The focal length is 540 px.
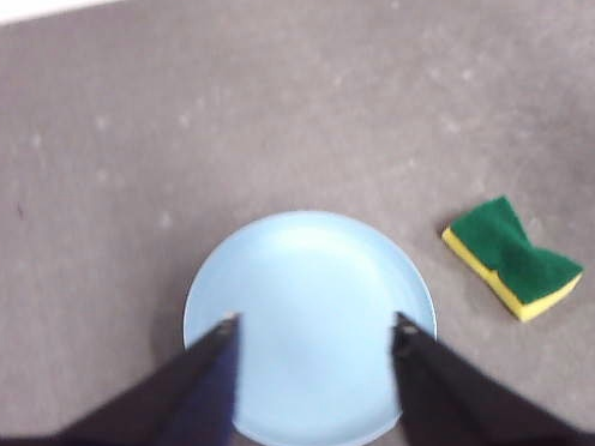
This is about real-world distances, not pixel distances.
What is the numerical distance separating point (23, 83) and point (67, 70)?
0.048 m

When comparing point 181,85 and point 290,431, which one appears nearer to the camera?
point 290,431

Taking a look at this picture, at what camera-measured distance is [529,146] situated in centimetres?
58.4

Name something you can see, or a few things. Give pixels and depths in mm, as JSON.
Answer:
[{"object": "plate", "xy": [310, 281], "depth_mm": 477}, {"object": "sponge", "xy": [511, 258], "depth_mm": 467}]

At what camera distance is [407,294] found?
1.543ft

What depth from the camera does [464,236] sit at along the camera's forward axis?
0.485 metres

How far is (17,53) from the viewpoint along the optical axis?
0.635 meters

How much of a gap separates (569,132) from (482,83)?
11.3 centimetres

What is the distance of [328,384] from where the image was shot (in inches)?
16.82

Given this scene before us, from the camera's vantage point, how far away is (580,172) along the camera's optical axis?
56.6 centimetres

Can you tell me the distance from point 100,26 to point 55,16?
0.191 ft

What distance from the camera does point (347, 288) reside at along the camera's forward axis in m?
0.473

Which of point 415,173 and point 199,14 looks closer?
point 415,173

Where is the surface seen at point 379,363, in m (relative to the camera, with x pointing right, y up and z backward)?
(0.066, -0.113, -0.436)

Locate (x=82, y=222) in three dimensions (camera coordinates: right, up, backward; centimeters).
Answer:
(-19.7, 0.1, -50.9)

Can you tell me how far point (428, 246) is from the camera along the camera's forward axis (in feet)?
1.663

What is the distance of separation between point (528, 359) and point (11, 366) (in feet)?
1.351

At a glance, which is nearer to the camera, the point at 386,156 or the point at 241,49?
the point at 386,156
